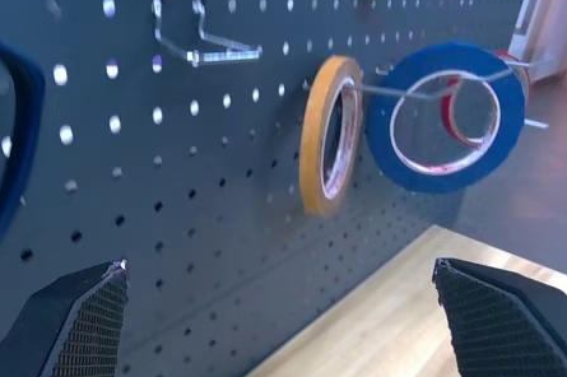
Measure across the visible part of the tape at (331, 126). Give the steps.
True size ≈ 9.2 cm
Edge pixels: (320, 215), (341, 58)
Size in the image = sqrt((341 - 320)^2 + (215 - 58)^2) = 158 px
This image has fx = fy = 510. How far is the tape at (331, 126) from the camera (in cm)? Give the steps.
Distance from the camera = focal length * true size / size in the image = 510 * 9.2 / 158 = 29.7 cm
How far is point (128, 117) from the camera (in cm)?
21.3
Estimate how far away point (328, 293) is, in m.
0.45
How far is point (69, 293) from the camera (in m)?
0.08
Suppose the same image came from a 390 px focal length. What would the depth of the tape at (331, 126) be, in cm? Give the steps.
Distance from the camera = focal length * true size / size in the image = 390 * 9.2 / 158 = 22.7 cm
